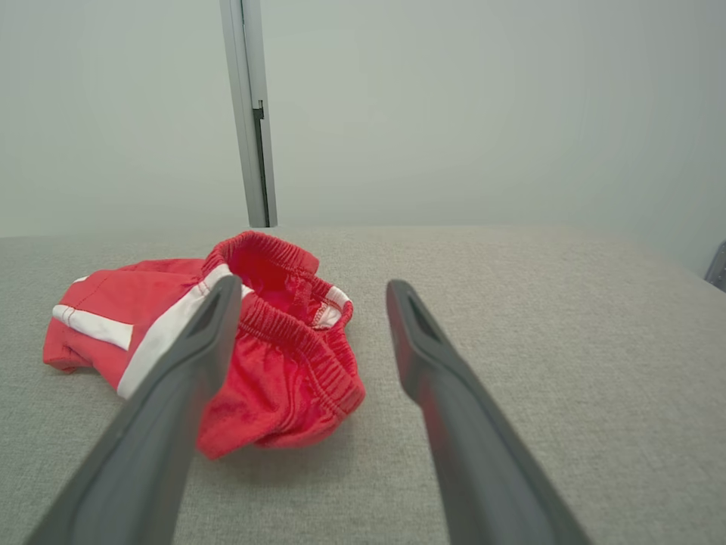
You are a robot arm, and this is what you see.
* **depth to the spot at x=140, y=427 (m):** 0.06
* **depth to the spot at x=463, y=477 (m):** 0.06
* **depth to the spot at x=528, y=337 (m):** 0.30
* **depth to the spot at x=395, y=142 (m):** 0.72
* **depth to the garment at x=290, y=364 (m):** 0.18
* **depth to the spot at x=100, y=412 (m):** 0.22
